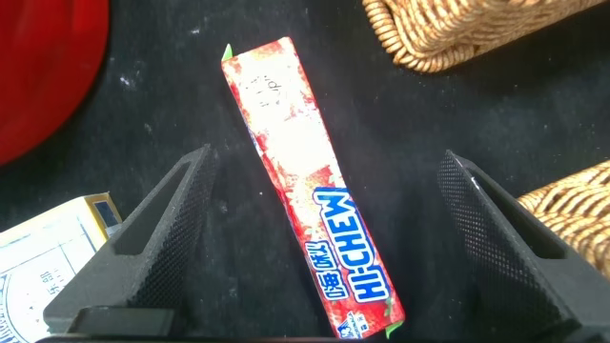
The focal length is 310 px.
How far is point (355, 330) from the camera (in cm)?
11.9
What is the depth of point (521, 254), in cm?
7.6
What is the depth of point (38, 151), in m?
0.12
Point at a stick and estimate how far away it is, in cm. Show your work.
Pixel: (310, 186)
Endpoints: (283, 204), (343, 179)
Span in the image = sqrt((343 - 283)^2 + (204 - 179)^2) = 65 px
Actual span: about 2.4 cm
Depth = focal length * actual span / span in the image = 310 * 2.4 / 65 = 11.4 cm
